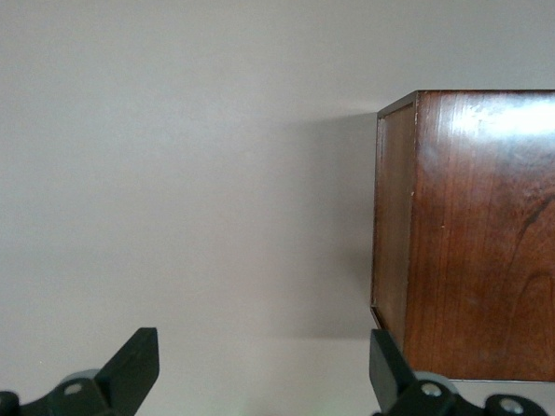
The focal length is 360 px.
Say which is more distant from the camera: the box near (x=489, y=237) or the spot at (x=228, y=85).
the spot at (x=228, y=85)
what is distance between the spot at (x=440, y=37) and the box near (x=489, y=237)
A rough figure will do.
roughly 35 cm
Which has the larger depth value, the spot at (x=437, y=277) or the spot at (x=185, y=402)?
the spot at (x=185, y=402)
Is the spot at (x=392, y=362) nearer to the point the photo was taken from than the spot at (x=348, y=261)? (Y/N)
Y
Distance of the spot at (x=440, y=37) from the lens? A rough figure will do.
roughly 58 cm
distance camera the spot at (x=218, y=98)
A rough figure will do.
roughly 61 cm
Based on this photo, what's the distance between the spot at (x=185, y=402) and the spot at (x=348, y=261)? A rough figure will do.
roughly 42 cm
